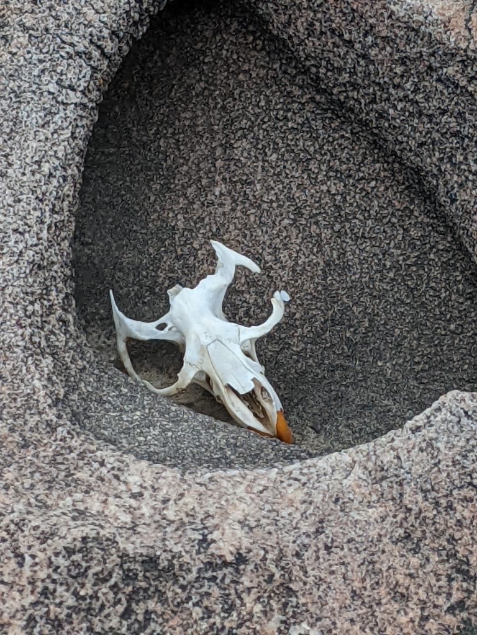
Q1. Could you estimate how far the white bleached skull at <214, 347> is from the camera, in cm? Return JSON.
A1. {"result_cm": 37.2}

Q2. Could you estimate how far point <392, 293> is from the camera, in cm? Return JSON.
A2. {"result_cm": 40.7}

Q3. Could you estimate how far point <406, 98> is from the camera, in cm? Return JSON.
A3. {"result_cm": 37.5}

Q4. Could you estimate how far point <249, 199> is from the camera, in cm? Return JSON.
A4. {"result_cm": 41.5}

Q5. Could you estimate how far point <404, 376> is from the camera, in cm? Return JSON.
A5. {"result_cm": 40.5}

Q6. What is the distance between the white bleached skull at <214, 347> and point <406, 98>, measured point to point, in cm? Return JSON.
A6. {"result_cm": 9.9}

